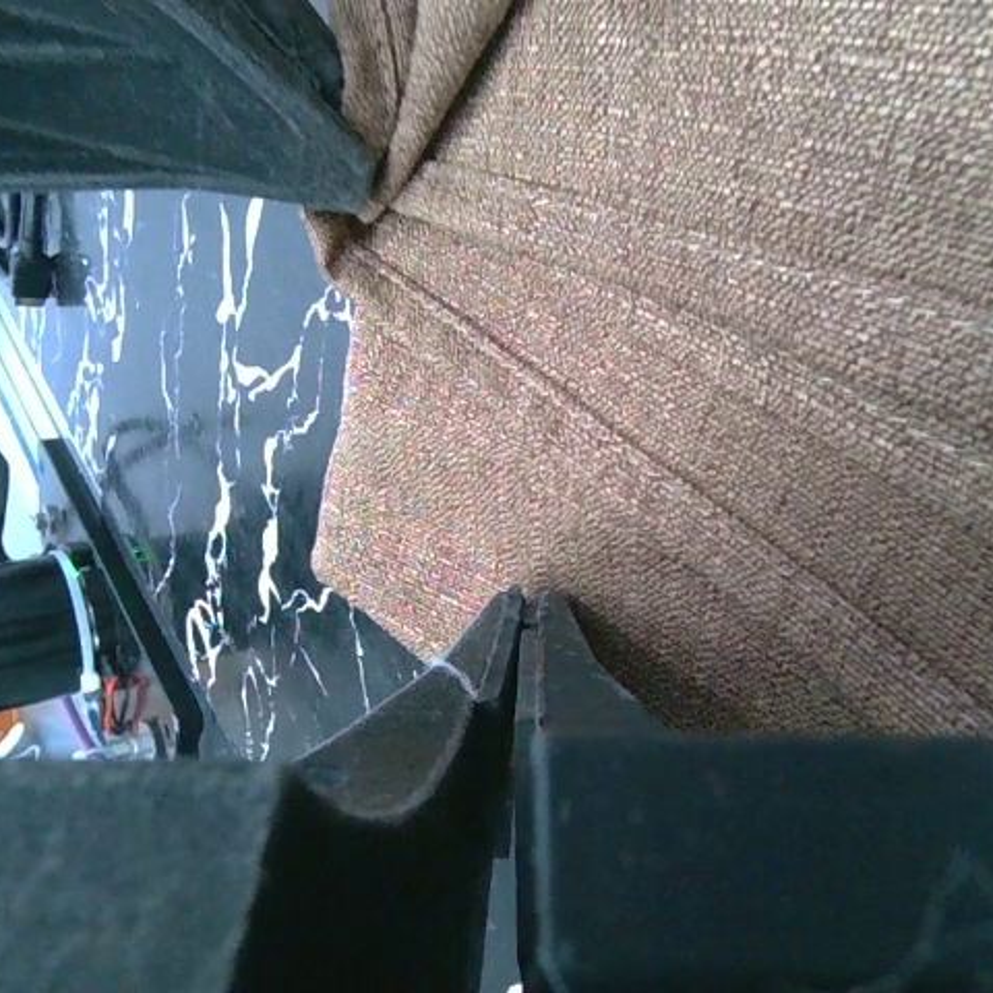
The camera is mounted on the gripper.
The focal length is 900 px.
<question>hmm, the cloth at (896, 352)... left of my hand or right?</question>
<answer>right</answer>
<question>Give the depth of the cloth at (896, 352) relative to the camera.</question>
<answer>0.094 m</answer>
